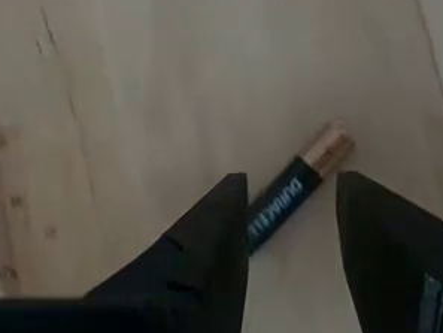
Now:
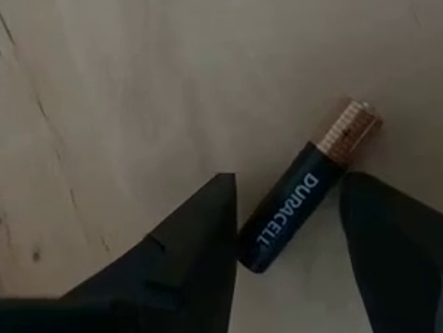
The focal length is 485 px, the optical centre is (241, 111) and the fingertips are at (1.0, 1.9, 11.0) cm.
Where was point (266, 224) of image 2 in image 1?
[256, 217]
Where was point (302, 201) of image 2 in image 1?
[288, 202]
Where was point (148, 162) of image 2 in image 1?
[160, 161]
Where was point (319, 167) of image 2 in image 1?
[304, 175]
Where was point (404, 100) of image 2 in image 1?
[373, 130]
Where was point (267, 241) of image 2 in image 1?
[256, 231]
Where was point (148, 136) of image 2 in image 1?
[161, 139]
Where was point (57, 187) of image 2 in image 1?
[78, 176]
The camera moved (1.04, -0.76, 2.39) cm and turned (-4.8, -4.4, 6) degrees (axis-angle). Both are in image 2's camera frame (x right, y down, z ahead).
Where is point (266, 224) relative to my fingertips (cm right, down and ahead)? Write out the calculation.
Same point in image 1: (256, 217)
Lens distortion: small
With the camera's turn undone = (256, 217) rotated by (4.8, 4.4, -6) degrees = (302, 172)
Parallax in y = 172 - 224 = -52 px
Pixels from centre = 172 - 111 = 61 px
Depth = (focal length × move down - pixels from centre × move ahead) / parallax = (485 × (-0.76) - 61 × 2.39) / (-52) = (-368.6 - 145.79) / (-52) = -514.39 / (-52) = 9.9 cm
Right of the camera = (x - centre x) × depth / focal length = (266 - 241) × 9.9 / 485 = 0.5 cm
Down from the camera = (y - centre y) × depth / focal length = (224 - 111) × 9.9 / 485 = 2.3 cm
From the fingertips = (right, down, depth) - fingertips = (0.5, 2.3, 9.9) - (1.0, 1.9, 11.0) = (-0.5, 0.4, -1.1) cm
Would closing now pinch that exact spot? yes
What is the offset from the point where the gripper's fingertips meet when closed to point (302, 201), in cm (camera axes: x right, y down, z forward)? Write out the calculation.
Same point in image 1: (288, 202)
Lens distortion: small
With the camera's turn undone = (288, 202) rotated by (4.8, 4.4, -6) degrees = (332, 154)
Parallax in y = 154 - 201 = -47 px
Pixels from centre = 154 - 111 = 43 px
Depth = (focal length × move down - pixels from centre × move ahead) / parallax = (485 × (-0.76) - 43 × 2.39) / (-47) = (-368.6 - 102.77) / (-47) = -471.37 / (-47) = 10.0 cm
Right of the camera = (x - centre x) × depth / focal length = (302 - 241) × 10.0 / 485 = 1.3 cm
Down from the camera = (y - centre y) × depth / focal length = (201 - 111) × 10.0 / 485 = 1.9 cm
From the fingertips = (right, down, depth) - fingertips = (1.3, 1.9, 10.0) - (1.0, 1.9, 11.0) = (0.3, 0.0, -1.0) cm
Would closing now pinch that exact spot? yes
